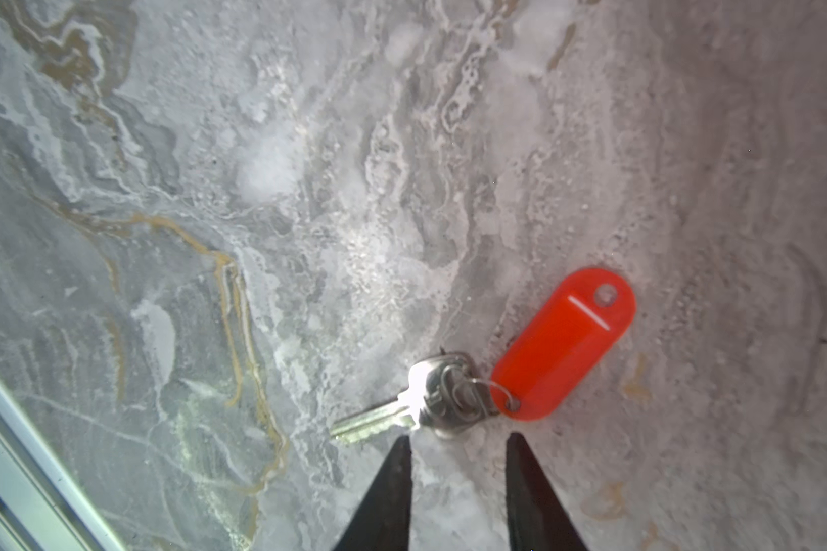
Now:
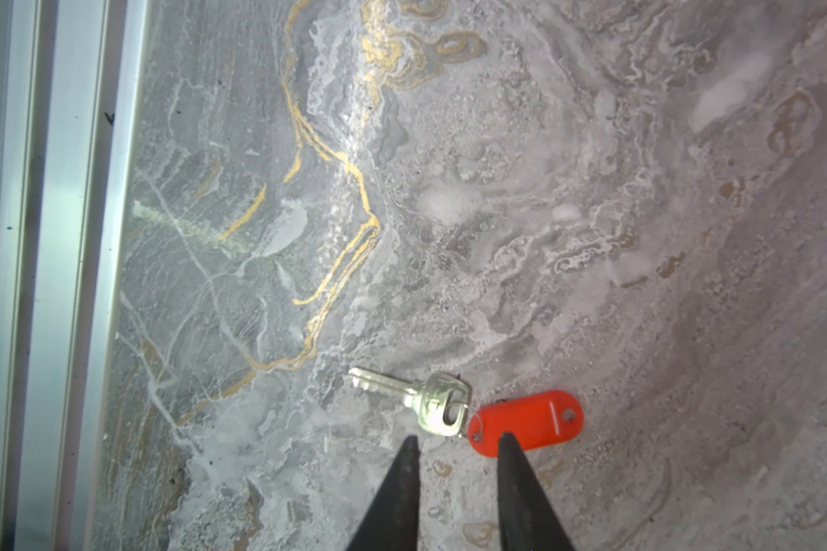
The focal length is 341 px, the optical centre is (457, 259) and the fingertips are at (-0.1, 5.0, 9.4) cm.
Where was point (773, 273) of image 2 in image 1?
out of view
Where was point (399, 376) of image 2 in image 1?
[383, 399]
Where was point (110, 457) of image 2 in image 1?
out of view
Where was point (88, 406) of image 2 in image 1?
out of view
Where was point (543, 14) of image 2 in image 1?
out of view
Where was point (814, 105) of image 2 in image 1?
out of view
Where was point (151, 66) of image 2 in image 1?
out of view
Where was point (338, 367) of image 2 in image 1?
[319, 436]
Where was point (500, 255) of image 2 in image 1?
[372, 171]
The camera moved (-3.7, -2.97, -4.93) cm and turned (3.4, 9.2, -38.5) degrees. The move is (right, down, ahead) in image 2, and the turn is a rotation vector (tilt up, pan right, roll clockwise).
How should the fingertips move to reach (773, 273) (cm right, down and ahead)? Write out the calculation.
Match in image 1: out of view, so can't triangulate
Depth by eye ≈ 13.2 cm
Right of the camera = (x − centre x) × depth / focal length = (773 − 457) × 13.2 / 341 = 12.2 cm
Down from the camera = (y − centre y) × depth / focal length = (273 − 259) × 13.2 / 341 = 0.5 cm
From the fingertips = (right, down, depth) − fingertips = (12.2, 0.5, 13.2) − (-0.1, 5.0, 9.4) = (12.3, -4.5, 3.8) cm
Between the fingers? no
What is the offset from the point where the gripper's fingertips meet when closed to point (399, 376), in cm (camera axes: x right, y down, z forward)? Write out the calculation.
Match in image 1: (383, 399)
Lens distortion: small
Without the rotation = (383, 399) rotated by (-3.4, -9.2, 38.5) degrees = (238, 329)
Disparity in x = 238 − 399 = -161 px
Pixels from centre = 238 − 457 = -219 px
Depth = (focal length × move right − pixels from centre × move ahead) / disparity = (341 × (-3.7) − (-219) × (-4.93)) / (-161) = (-1261.7 − 1079.67) / (-161) = -2341.37 / (-161) = 14.5 cm
Right of the camera ≈ -2.5 cm
Down from the camera ≈ 4.7 cm
From the fingertips = (right, down, depth) − fingertips = (-2.5, 4.7, 14.5) − (-0.1, 5.0, 9.4) = (-2.4, -0.3, 5.1) cm
Between the fingers? no
